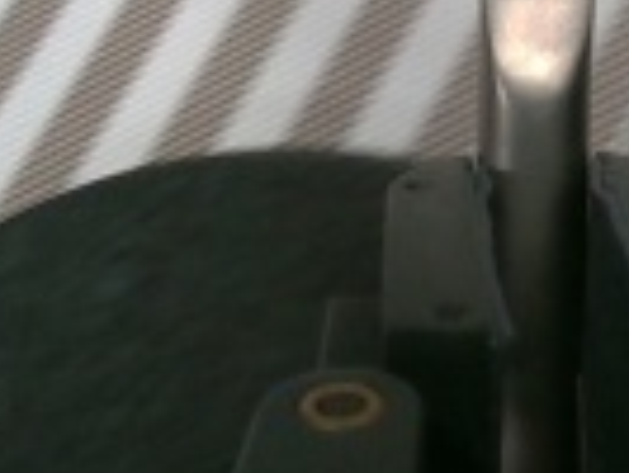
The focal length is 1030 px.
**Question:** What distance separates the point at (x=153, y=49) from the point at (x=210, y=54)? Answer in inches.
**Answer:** 0.5 inches.

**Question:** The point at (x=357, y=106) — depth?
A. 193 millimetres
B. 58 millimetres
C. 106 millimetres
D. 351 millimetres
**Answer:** A

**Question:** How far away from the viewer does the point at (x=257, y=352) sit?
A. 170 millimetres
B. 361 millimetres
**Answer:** A

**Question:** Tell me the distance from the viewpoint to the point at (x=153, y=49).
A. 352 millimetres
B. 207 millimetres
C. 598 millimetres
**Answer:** B

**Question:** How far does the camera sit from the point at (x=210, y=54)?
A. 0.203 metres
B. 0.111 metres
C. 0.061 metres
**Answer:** A

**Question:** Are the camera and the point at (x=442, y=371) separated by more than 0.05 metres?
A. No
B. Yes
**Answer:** B

